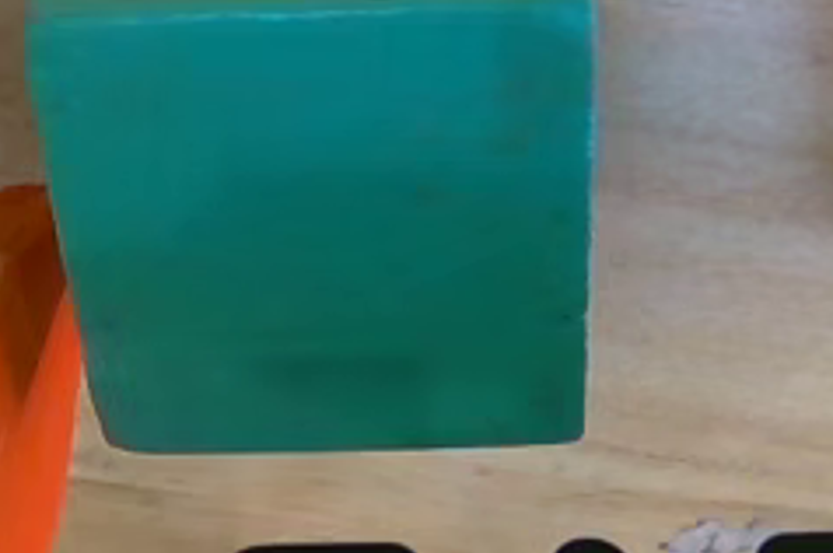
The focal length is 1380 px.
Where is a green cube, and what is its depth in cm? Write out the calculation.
Position in the image: (320, 134)
Edges: (44, 146), (594, 136)
Apparent size = sqrt((594 - 44)**2 + (146 - 136)**2) = 550 px
Real size ~ 3.9 cm
Distance = focal length * real size / apparent size = 1380 * 3.9 / 550 = 9.8 cm
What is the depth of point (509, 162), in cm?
10.0
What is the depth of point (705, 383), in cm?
16.3
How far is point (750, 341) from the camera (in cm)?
15.9
